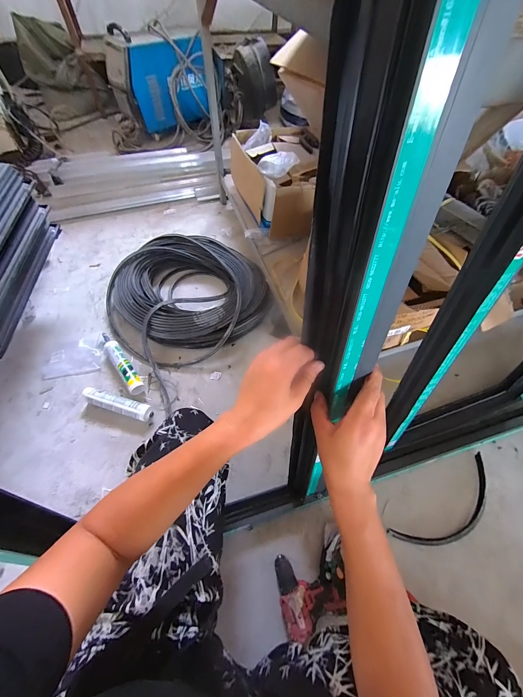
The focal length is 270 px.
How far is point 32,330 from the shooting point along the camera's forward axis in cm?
102.8

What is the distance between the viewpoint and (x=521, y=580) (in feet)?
2.24

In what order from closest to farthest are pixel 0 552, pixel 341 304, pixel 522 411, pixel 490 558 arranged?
pixel 341 304 → pixel 0 552 → pixel 490 558 → pixel 522 411

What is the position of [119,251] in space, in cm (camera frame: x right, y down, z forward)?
(-67.0, -46.0, 126.1)

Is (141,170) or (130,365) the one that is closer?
(130,365)

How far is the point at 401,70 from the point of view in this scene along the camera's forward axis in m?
0.14

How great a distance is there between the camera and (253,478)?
780mm

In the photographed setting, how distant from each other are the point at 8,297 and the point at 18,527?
0.60 metres

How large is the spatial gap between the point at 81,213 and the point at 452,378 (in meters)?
1.93

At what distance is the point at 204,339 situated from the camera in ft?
3.18

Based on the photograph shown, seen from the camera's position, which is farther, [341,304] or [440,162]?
[341,304]

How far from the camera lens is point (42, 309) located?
1085mm

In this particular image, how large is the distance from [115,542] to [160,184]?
68.40 inches

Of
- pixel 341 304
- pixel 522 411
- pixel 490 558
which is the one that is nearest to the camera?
pixel 341 304

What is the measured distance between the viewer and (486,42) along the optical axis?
13.2 centimetres

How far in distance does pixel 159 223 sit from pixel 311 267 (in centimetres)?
139.6

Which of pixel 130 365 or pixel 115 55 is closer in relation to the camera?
pixel 130 365

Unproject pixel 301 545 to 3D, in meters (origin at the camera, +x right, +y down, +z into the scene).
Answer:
(0.104, 0.517, 0.701)

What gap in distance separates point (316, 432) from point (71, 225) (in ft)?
5.32

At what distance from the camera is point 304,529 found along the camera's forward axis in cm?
71.3

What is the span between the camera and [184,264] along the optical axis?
45.77 inches

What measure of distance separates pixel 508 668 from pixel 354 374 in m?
0.51

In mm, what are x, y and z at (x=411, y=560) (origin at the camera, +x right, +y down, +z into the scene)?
(387, 549, 692)
